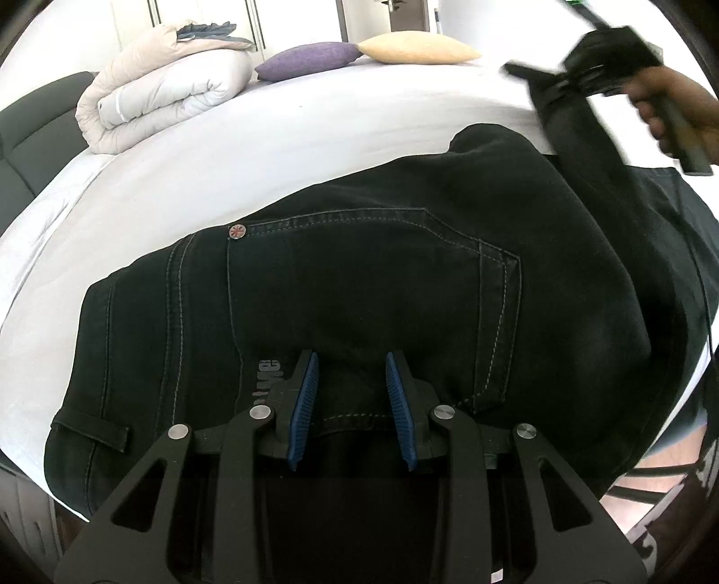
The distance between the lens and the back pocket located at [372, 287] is 0.129 metres.
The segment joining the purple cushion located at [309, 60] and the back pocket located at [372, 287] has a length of 1.179 metres.
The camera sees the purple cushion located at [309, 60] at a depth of 0.834 metres.
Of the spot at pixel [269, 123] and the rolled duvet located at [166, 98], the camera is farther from the rolled duvet located at [166, 98].
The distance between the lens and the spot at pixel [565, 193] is 0.125 metres.
